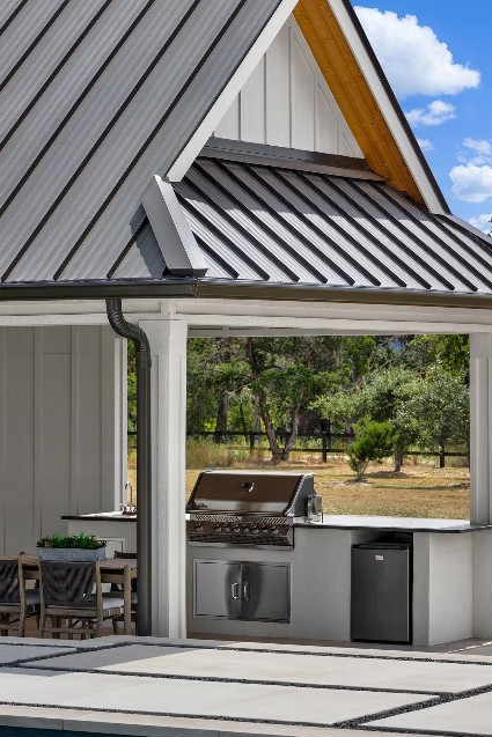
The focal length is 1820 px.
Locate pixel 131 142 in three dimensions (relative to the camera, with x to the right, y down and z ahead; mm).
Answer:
(-910, -1792, 14452)

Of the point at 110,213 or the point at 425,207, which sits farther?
the point at 425,207

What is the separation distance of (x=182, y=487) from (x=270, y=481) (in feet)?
8.68

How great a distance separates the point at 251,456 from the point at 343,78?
3287 cm

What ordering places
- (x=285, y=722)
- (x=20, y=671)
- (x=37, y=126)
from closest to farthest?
(x=285, y=722) → (x=20, y=671) → (x=37, y=126)

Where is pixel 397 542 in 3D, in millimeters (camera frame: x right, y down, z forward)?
(1314, 1504, 15771)

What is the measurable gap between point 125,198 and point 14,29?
3.43 m

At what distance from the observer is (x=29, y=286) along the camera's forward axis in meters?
13.4

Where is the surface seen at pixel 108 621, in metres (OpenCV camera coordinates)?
(-1.31, 2.41, 17.36)

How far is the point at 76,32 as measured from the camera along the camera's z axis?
16076mm

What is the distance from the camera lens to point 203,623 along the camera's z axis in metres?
16.2

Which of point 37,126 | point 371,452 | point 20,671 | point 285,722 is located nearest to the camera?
point 285,722

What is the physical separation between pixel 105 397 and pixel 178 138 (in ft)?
14.3

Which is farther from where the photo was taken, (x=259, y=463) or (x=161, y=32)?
(x=259, y=463)

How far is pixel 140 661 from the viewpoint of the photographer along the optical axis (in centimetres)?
1281

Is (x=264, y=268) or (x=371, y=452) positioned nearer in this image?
(x=264, y=268)

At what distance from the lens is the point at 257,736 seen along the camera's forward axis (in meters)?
10.1

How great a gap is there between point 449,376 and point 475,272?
30.4 m

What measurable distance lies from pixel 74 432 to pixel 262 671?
5.90 metres

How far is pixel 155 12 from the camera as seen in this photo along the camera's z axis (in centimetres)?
1581

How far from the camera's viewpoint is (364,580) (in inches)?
613

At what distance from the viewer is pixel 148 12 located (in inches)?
624

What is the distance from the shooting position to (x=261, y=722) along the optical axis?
10.5 meters
